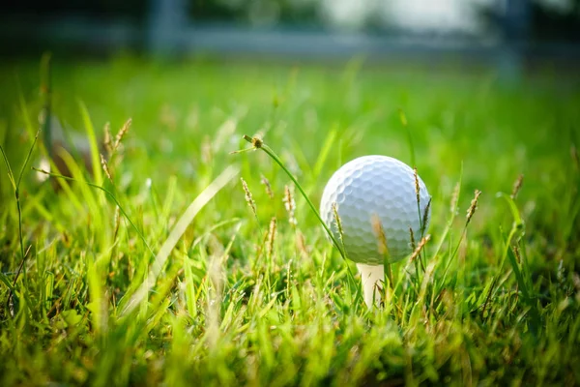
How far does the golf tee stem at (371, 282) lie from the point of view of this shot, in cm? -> Around 27.9 cm.
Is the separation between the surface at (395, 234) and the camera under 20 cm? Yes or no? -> No.
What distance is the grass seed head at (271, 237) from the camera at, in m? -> Around 0.270 m.
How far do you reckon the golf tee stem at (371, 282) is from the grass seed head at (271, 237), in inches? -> Around 1.8 in.
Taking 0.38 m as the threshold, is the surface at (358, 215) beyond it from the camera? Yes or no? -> No.
